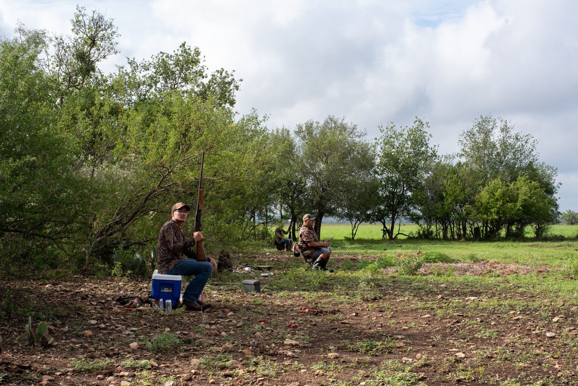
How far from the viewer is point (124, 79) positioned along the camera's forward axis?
62.0ft

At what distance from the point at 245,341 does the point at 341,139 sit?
30.2 metres

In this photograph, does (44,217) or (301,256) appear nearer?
(44,217)

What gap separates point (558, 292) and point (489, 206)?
28.9 m

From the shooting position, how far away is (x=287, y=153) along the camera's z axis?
36062 millimetres

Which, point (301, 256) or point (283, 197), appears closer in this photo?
point (301, 256)

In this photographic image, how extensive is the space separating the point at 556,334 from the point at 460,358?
1.90m

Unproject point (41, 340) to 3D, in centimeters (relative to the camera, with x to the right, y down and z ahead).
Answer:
(-281, 168, 585)

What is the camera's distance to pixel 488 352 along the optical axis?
603cm

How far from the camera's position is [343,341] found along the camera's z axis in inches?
260

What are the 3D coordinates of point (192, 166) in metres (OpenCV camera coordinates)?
(-2.34, -0.64, 12.55)

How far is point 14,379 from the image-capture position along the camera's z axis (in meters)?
4.75

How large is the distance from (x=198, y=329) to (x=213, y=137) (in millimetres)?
6355

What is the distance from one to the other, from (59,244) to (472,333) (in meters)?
6.64

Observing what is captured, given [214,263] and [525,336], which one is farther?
[214,263]

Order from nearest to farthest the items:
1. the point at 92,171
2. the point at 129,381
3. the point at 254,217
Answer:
the point at 129,381, the point at 92,171, the point at 254,217

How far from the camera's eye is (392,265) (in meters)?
15.2

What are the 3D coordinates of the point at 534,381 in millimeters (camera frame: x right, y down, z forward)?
(2425, 1858, 5082)

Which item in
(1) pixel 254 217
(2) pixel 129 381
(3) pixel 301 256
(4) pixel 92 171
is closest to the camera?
(2) pixel 129 381

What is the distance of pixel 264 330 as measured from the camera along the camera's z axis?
285 inches

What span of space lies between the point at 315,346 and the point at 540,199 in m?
36.2

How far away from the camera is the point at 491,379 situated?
5.11 m

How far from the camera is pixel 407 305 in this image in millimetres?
9117
